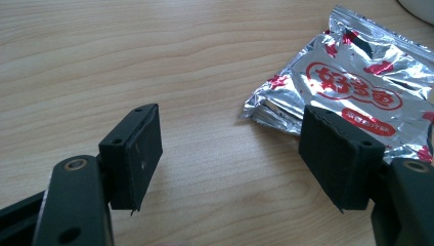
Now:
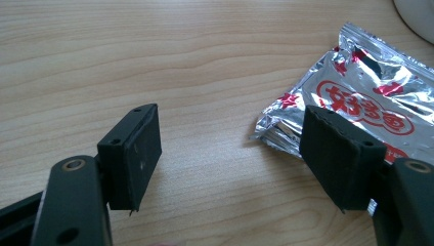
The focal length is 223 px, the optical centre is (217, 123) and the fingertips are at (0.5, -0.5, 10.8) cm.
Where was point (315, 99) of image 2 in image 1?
[305, 80]
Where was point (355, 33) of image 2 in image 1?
[345, 15]
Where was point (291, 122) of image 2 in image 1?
[279, 100]
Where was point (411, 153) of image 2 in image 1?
[398, 125]
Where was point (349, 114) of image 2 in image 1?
[338, 92]
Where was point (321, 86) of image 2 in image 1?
[311, 67]
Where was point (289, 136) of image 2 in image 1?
[276, 112]
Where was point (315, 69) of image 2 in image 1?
[305, 51]
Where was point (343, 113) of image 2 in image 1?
[332, 91]
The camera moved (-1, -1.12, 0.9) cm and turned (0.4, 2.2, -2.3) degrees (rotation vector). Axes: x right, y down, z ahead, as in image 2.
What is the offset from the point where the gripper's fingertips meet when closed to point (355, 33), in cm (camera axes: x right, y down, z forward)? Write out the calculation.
Same point in image 1: (345, 15)
Lens distortion: small
With the camera's turn undone = (345, 15) rotated by (-0.4, -2.2, 2.3) degrees = (338, 24)
Shift in x = 338 - 355 = -17 px
Pixels from centre = 338 - 217 = 121 px
Depth = (focal length * move right - pixels from centre * move ahead) / shift = (223 * (-1) - 121 * 0.9) / (-17) = (-223 - 108.9) / (-17) = -331.9 / (-17) = 19.5 cm
Right of the camera: about 12.3 cm
Down from the camera: about -7.9 cm
From the fingertips = (right, down, depth) - fingertips = (12.3, -7.9, 19.5) - (0.5, -0.5, 10.8) = (11.8, -7.4, 8.7) cm
Between the fingers? no
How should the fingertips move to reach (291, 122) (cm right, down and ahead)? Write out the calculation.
Same point in image 1: (279, 100)
Lens distortion: small
With the camera's turn undone = (279, 100) rotated by (-0.4, -2.2, 2.3) degrees = (271, 104)
Shift in x = 271 - 291 = -20 px
Pixels from centre = 271 - 217 = 54 px
Depth = (focal length * move right - pixels from centre * move ahead) / shift = (223 * (-1) - 54 * 0.9) / (-20) = (-223 - 48.6) / (-20) = -271.6 / (-20) = 13.6 cm
Right of the camera = (x - centre x) * depth / focal length = (291 - 217) * 13.6 / 223 = 4.5 cm
Down from the camera = (y - centre y) * depth / focal length = (122 - 123) * 13.6 / 223 = -0.1 cm
From the fingertips = (right, down, depth) - fingertips = (4.5, -0.1, 13.6) - (0.5, -0.5, 10.8) = (4.0, 0.4, 2.8) cm
Between the fingers? no
